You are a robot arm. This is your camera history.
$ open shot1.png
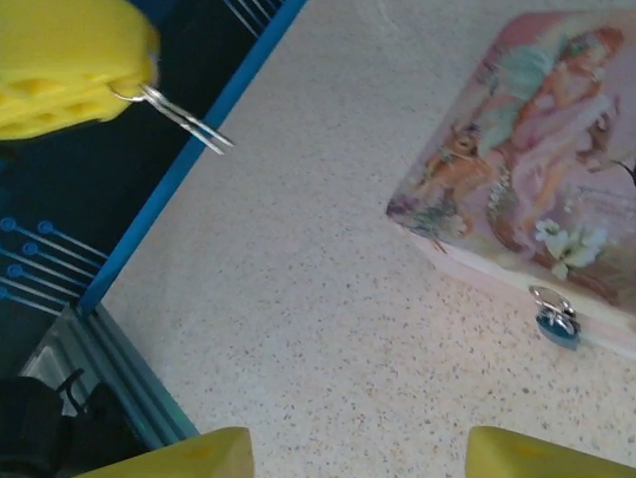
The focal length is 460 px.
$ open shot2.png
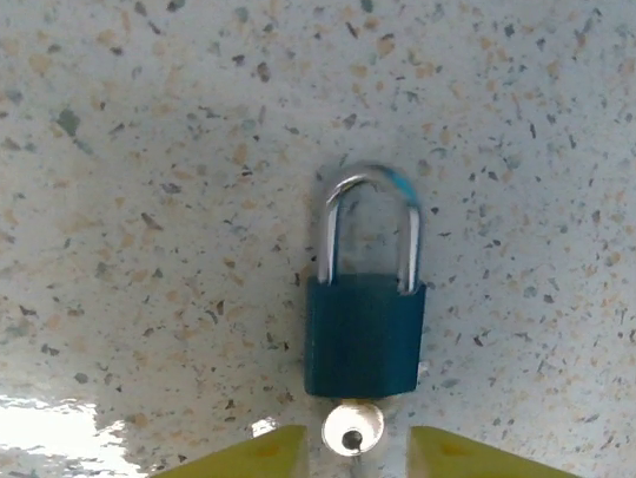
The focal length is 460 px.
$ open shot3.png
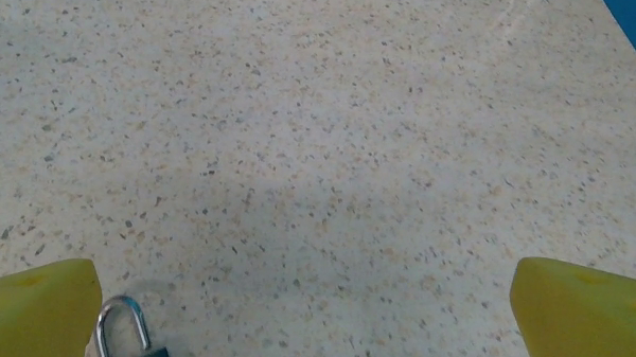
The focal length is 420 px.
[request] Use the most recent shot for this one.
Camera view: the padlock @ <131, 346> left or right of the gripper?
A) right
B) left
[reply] B
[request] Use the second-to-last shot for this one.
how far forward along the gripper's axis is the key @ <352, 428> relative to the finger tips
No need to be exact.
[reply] 0.01 meters
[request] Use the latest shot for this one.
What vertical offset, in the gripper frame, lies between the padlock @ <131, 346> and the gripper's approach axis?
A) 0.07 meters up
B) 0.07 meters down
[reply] B
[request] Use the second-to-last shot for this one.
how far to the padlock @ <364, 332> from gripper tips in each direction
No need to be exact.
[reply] 0.00 meters to the right, 0.02 meters up, 0.01 meters forward
